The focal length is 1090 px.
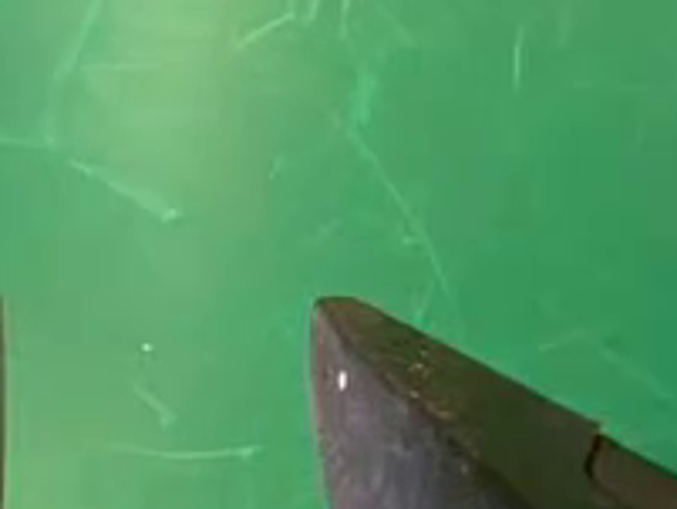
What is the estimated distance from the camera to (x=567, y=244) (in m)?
0.348

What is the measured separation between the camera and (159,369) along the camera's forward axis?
0.313 metres

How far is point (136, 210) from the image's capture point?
0.992ft

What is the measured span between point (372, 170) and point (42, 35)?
0.102 m

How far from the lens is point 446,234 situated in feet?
1.097

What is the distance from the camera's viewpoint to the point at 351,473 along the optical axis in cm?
10.2

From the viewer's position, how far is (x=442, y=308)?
338 millimetres

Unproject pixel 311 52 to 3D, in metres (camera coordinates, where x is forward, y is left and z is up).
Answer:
(0.312, 0.008, 0.057)

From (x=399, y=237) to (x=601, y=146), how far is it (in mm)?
66

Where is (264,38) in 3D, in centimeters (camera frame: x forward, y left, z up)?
(30.6, 2.1, 6.0)

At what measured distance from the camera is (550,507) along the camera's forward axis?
0.238 feet

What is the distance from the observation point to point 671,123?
35.2 centimetres

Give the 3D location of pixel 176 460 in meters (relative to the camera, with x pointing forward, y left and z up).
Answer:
(0.319, 0.047, -0.059)

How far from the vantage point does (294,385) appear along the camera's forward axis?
32.7 cm

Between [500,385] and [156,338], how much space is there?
229 millimetres
